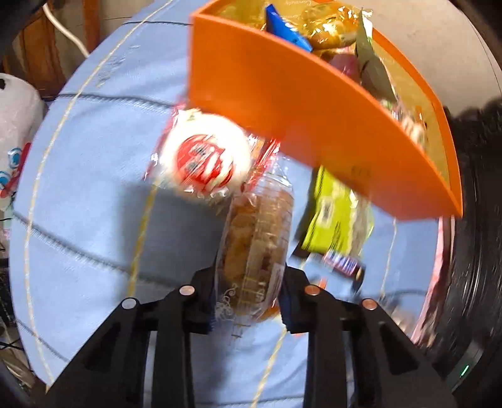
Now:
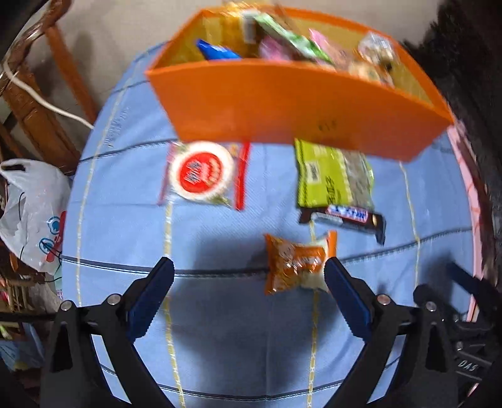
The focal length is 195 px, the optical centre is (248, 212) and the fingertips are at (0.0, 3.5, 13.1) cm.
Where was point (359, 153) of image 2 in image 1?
[368, 201]
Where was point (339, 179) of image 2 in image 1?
[346, 228]
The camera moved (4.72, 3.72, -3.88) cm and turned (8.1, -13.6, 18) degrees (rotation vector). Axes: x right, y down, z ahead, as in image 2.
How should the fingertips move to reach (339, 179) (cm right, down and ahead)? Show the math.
In image 1: (346, 228)
Lens distortion: small
Corrected for the turn = (346, 228) rotated by (-8.1, 13.6, -18) degrees = (419, 216)
Parallax in x = 419 − 339 = 80 px
Pixels from centre = 419 − 248 = 171 px
Depth = (focal length × move right − pixels from centre × move ahead) ÷ parallax = (195 × 4.72 − 171 × (-3.88)) ÷ 80 = (920.4 − (-663.48)) ÷ 80 = 1583.88 ÷ 80 = 19.8 cm
Right of the camera ≈ 10.2 cm
Down from the camera ≈ -3.7 cm
From the fingertips = (right, down, depth) − fingertips = (10.2, -3.7, 19.8) − (0.0, 3.5, 13.1) = (10.2, -7.2, 6.7) cm
Would closing now pinch that exact spot? no
